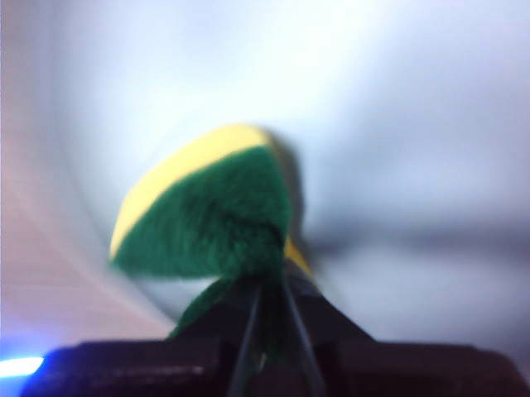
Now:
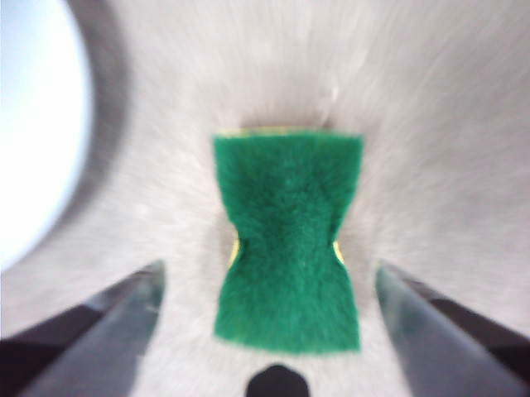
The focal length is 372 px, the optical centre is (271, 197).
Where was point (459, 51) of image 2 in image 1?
out of view
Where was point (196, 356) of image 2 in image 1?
on the gripper
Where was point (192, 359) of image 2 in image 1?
on the gripper
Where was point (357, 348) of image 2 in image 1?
on the gripper
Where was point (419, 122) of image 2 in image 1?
out of view
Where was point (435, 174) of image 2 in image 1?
out of view
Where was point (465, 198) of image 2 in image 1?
out of view
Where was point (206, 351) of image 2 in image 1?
on the gripper
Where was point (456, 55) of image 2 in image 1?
out of view
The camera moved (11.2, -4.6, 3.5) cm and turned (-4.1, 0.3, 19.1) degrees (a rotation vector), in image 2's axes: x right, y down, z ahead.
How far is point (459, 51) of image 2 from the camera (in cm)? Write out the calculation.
Same point in image 1: out of view, so can't triangulate
Depth by eye: about 19.3 cm
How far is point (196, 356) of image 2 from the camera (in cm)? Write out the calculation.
Same point in image 1: it moves with the camera, so can't triangulate
Depth by eye: about 5.6 cm
